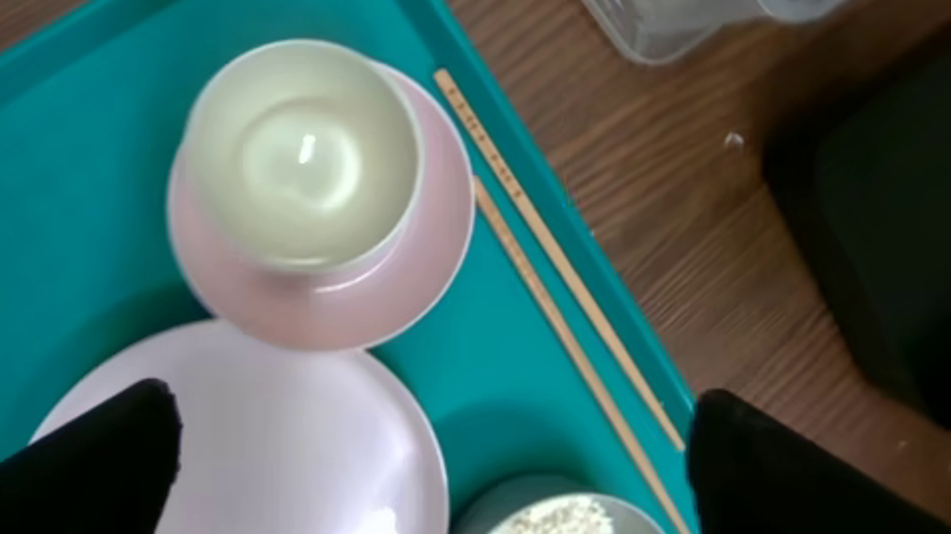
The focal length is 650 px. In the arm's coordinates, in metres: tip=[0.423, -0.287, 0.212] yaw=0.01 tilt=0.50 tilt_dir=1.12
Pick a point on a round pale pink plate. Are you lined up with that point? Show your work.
Round pale pink plate: pixel (335, 311)
Where the gripper would land: (345, 279)
Offset right in the image ≈ 0.001 m
Offset up in the image ≈ -0.021 m
Image right, in the arm's axes = (cos(yaw), sin(yaw)) = (cos(0.01), sin(0.01)) = (1.000, 0.010)
Image up, in the arm's axes = (-sin(yaw), cos(yaw)) = (-0.010, 1.000)
Move = offset right * image right + offset up * image up = 0.001 * (1.000, 0.010) + (-0.021) * (-0.010, 1.000) = (0.001, -0.021) m
New position = tip + move = (0.423, -0.287) + (0.001, -0.021) = (0.424, -0.308) m
Length of the move = sqrt(0.001^2 + (-0.021)^2) = 0.021 m
Lined up (within 0.02 m)? 0.021 >= 0.02, so no
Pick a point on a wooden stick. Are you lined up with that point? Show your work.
Wooden stick: pixel (445, 82)
Where the gripper would land: (345, 279)
Offset right in the image ≈ 0.055 m
Offset up in the image ≈ 0.079 m
Image right, in the arm's axes = (cos(yaw), sin(yaw)) = (cos(0.01), sin(0.01)) = (1.000, 0.010)
Image up, in the arm's axes = (-sin(yaw), cos(yaw)) = (-0.010, 1.000)
Move = offset right * image right + offset up * image up = 0.055 * (1.000, 0.010) + 0.079 * (-0.010, 1.000) = (0.054, 0.080) m
New position = tip + move = (0.423, -0.287) + (0.054, 0.080) = (0.477, -0.207) m
Length of the move = sqrt(0.054^2 + 0.080^2) = 0.097 m
Lined up (within 0.02 m)? 0.097 >= 0.02, so no
